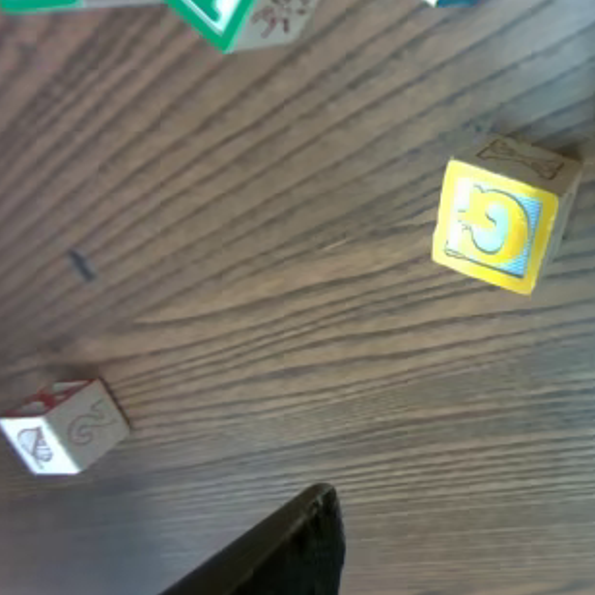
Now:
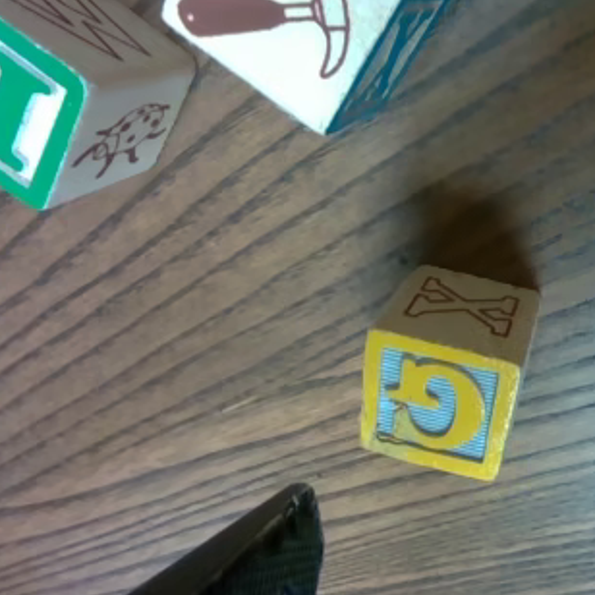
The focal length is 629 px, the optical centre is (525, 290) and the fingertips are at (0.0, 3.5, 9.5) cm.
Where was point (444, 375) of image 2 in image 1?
[501, 202]
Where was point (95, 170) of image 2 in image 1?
[263, 31]
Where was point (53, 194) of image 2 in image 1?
[235, 41]
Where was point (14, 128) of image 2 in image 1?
out of view
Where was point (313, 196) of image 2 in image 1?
[415, 71]
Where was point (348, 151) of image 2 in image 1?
[445, 36]
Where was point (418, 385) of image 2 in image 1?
[481, 209]
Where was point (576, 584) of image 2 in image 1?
[588, 428]
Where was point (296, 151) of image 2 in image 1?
[405, 33]
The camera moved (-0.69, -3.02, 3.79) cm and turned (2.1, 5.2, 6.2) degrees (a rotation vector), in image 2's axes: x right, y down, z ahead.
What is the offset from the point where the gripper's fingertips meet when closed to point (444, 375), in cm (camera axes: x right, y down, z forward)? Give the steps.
Same point in image 1: (501, 202)
Lens distortion: small
With the camera's turn undone = (501, 202) rotated by (-2.1, -5.2, -6.2) degrees = (436, 231)
Shift in y = 231 - 375 = -144 px
Pixels from centre = 231 - 290 = -59 px
Depth = (focal length × move down - pixels from centre × move ahead) / shift = (629 × (-3.02) - (-59) × 3.79) / (-144) = (-1899.58 - (-223.61)) / (-144) = -1675.97 / (-144) = 11.6 cm
Right of the camera = (x - centre x) × depth / focal length = (444 - 525) × 11.6 / 629 = -1.5 cm
Down from the camera = (y - centre y) × depth / focal length = (375 - 290) × 11.6 / 629 = 1.6 cm
Offset = (right, down, depth) - fingertips = (-1.5, 1.6, 11.6) - (0.0, 3.5, 9.5) = (-1.5, -1.9, 2.1) cm
Between the fingers? no
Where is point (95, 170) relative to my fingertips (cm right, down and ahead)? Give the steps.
Same point in image 1: (263, 31)
Lens distortion: small
With the camera's turn undone = (263, 31) rotated by (-2.1, -5.2, -6.2) degrees = (171, 80)
Shift in y = 80 - 170 = -90 px
Pixels from centre = 80 - 290 = -210 px
Depth = (focal length × move down - pixels from centre × move ahead) / shift = (629 × (-3.02) - (-210) × 3.79) / (-90) = (-1899.58 - (-795.9)) / (-90) = -1103.68 / (-90) = 12.3 cm
Right of the camera = (x - centre x) × depth / focal length = (95 - 525) × 12.3 / 629 = -8.4 cm
Down from the camera = (y - centre y) × depth / focal length = (170 - 290) × 12.3 / 629 = -2.3 cm
Offset = (right, down, depth) - fingertips = (-8.4, -2.3, 12.3) - (0.0, 3.5, 9.5) = (-8.4, -5.8, 2.8) cm
Between the fingers? no
